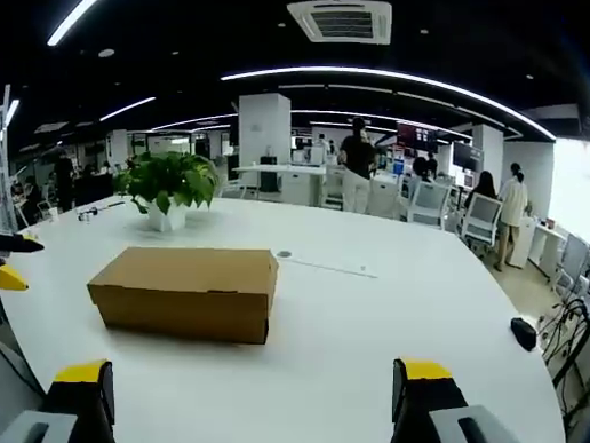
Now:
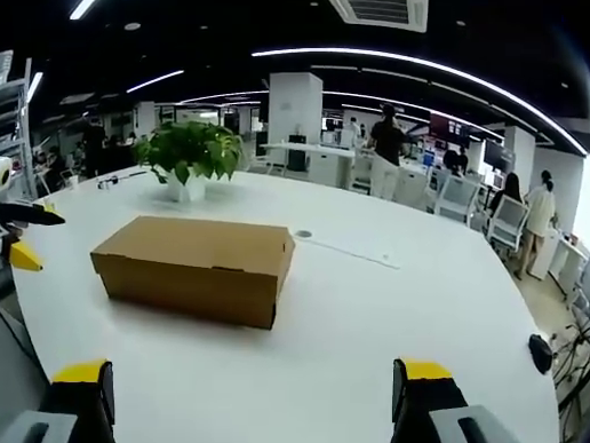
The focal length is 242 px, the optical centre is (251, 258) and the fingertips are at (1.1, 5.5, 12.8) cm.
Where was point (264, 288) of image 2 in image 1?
[257, 306]
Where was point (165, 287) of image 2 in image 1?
[162, 313]
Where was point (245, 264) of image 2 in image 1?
[237, 286]
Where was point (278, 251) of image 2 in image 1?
[265, 272]
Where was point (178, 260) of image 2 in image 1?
[174, 287]
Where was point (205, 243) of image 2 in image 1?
[195, 269]
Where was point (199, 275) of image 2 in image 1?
[195, 299]
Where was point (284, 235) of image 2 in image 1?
[268, 257]
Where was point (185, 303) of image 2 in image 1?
[182, 327]
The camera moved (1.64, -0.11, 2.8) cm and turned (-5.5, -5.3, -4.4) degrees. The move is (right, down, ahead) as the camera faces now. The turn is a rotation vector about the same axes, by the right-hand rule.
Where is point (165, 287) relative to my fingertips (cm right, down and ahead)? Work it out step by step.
Match in image 1: (162, 313)
Lens distortion: too large to triangulate
Depth: about 32.6 cm
Right of the camera: about -12.3 cm
Down from the camera: about 4.2 cm
From the fingertips = (right, down, depth) - fingertips = (-12.3, 4.2, 32.6) - (1.1, 5.5, 12.8) = (-13.4, -1.3, 19.8) cm
Between the fingers? no
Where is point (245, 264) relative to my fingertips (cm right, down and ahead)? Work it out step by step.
Match in image 1: (237, 286)
Lens distortion: small
With the camera's turn undone = (237, 286) rotated by (5.5, 5.3, 4.4) degrees = (258, 262)
Parallax in x = 258 - 245 = 13 px
Pixels from centre = 258 - 251 = 7 px
Depth = (focal length * move right - pixels from centre * move ahead) / parallax = (242 * 1.64 - 7 * 2.8) / 13 = (396.88 - 19.6) / 13 = 377.28 / 13 = 29.0 cm
Right of the camera = (x - centre x) * depth / focal length = (245 - 251) * 29.0 / 242 = -0.7 cm
Down from the camera = (y - centre y) * depth / focal length = (264 - 258) * 29.0 / 242 = 0.7 cm
From the fingertips = (right, down, depth) - fingertips = (-0.7, 0.7, 29.0) - (1.1, 5.5, 12.8) = (-1.8, -4.8, 16.2) cm
Between the fingers? no
